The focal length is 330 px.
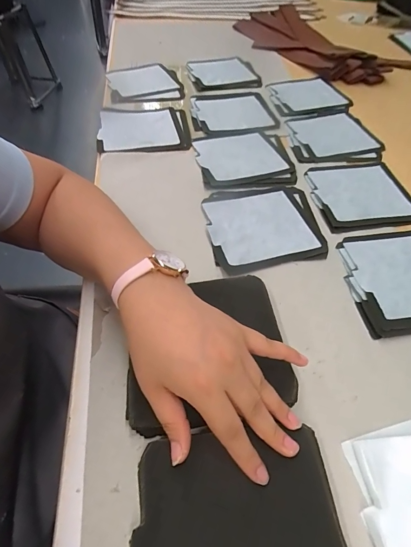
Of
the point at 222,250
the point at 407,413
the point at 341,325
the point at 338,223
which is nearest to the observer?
the point at 407,413

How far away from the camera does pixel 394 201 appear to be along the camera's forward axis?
0.44m

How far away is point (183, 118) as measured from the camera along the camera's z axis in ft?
1.89

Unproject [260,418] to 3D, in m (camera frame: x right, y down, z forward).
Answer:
(0.040, 0.106, 0.242)

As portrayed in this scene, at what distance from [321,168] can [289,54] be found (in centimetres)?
46.8

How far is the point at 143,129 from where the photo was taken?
548 mm

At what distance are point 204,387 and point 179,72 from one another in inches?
27.09

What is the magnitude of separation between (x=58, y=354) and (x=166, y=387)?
0.698ft

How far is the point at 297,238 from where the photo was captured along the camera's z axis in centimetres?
39.8

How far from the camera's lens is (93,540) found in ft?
0.72

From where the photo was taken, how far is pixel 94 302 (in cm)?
33.6

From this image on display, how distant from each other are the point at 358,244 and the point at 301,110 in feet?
1.07

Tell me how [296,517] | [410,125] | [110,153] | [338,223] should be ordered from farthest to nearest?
1. [410,125]
2. [110,153]
3. [338,223]
4. [296,517]

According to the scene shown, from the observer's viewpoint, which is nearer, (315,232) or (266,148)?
(315,232)

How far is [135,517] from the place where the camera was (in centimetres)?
23.1

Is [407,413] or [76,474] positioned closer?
[76,474]

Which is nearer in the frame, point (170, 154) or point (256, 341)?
point (256, 341)

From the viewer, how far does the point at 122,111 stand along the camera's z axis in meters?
0.59

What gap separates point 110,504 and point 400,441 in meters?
0.22

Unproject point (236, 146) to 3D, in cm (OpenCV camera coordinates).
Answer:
(4.8, -19.5, 51.0)

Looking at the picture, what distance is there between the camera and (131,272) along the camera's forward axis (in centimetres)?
25.9

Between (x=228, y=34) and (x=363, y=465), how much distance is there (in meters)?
1.04

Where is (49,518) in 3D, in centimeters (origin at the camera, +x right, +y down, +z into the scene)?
(-13.2, 20.8, 28.2)
